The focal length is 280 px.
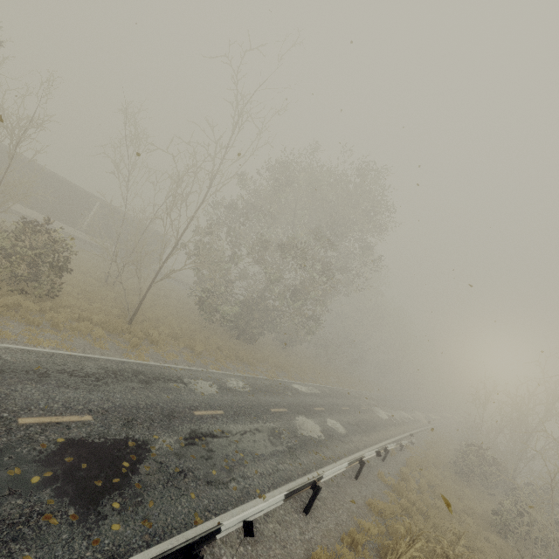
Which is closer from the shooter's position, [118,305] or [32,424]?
[32,424]

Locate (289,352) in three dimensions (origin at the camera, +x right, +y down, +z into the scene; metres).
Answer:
(1.21, 8.77, 33.59)

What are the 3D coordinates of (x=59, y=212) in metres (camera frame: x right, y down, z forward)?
(-20.72, -6.30, 26.36)

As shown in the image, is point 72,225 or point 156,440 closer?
point 156,440

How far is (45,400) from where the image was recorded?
7055 mm

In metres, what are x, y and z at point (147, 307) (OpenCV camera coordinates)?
(-9.22, 1.92, 19.48)

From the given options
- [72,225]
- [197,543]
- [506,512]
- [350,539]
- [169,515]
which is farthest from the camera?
[72,225]

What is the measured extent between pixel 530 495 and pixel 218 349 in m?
22.9

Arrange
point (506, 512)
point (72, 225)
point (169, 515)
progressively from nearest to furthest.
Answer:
1. point (169, 515)
2. point (506, 512)
3. point (72, 225)

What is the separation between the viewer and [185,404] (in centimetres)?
1032

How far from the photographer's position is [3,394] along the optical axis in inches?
258

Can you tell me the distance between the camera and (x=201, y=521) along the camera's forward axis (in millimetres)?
6262

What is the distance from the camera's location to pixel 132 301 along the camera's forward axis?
19.4 m

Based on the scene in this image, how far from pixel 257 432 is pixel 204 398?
8.31ft

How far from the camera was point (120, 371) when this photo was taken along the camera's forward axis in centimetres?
1024

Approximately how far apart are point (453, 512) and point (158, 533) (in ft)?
53.7

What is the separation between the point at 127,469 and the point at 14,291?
9.70m

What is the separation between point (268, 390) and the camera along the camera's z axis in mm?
16766

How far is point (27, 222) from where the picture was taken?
12516 mm

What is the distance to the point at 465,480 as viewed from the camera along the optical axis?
800 inches

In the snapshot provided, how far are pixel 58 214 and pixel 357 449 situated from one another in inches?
1240

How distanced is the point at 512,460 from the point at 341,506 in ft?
74.1

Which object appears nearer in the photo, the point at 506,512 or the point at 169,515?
the point at 169,515
